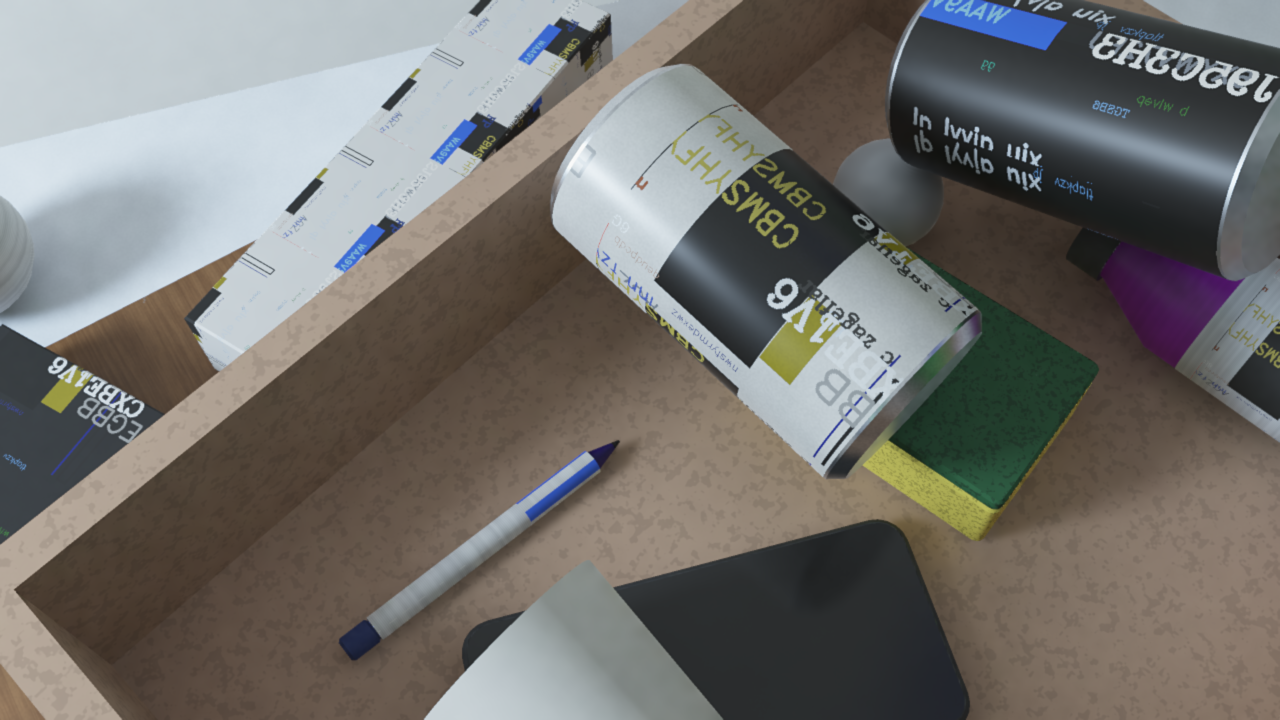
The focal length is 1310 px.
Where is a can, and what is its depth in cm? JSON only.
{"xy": [760, 267], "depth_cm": 36.3}
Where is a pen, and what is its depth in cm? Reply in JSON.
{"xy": [474, 552], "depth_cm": 42.3}
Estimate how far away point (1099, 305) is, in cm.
47.5
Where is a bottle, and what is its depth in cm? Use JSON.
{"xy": [1198, 321], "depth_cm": 42.6}
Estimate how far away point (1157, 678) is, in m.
0.409
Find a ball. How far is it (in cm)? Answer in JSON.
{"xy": [892, 190], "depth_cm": 45.6}
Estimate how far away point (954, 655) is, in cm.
41.3
